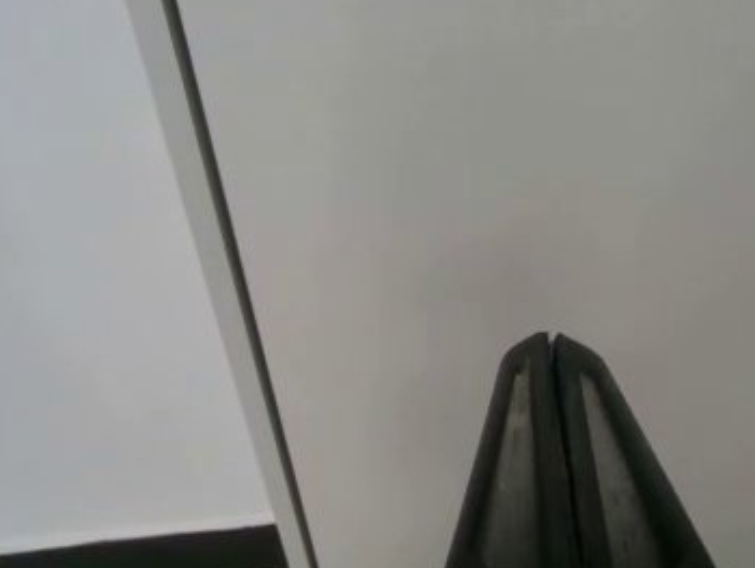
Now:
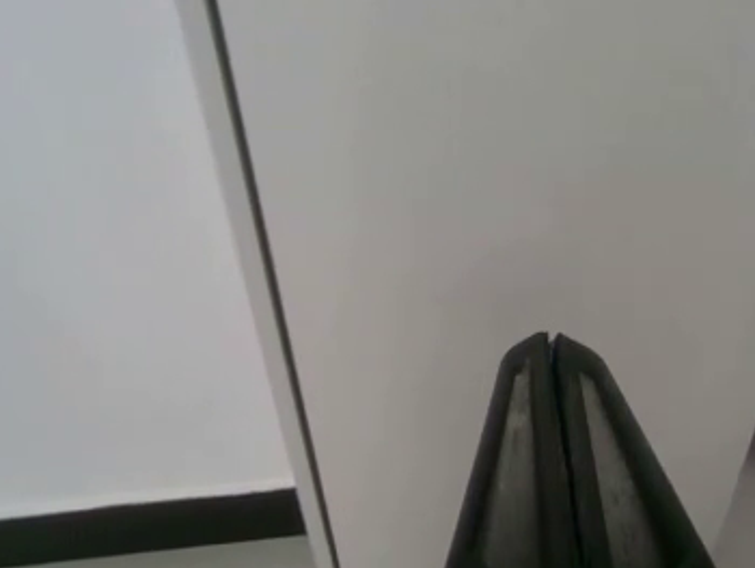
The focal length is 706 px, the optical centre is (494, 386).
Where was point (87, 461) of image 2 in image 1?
[71, 496]
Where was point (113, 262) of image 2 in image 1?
[97, 291]
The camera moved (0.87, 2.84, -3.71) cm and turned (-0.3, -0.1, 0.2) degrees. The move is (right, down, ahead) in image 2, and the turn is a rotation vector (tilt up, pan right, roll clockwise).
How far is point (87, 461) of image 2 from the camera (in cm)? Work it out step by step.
Same point in image 1: (71, 496)
Lens distortion: small
Corrected for the turn = (71, 496) rotated by (0.3, 0.1, -0.2) degrees = (73, 494)
Parallax in y = 494 - 461 = 33 px
Pixels from centre = 494 - 386 = 108 px
Depth = (focal length * move down - pixels from centre * move ahead) / parallax = (706 * 2.84 - 108 * (-3.71)) / 33 = (2005.04 - (-400.68)) / 33 = 2405.72 / 33 = 72.9 cm
